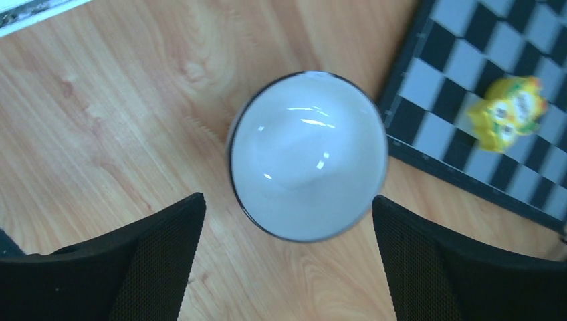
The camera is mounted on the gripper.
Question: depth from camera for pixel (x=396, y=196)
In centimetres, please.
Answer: around 29.1 cm

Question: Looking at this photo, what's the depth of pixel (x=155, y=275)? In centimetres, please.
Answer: around 9.5 cm

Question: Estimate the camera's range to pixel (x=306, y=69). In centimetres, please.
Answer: around 24.1 cm

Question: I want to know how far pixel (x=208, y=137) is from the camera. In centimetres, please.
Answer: around 22.7 cm

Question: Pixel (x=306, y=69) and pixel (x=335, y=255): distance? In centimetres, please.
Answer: around 17.6 cm

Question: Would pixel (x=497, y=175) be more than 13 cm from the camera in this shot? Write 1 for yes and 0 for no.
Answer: 1

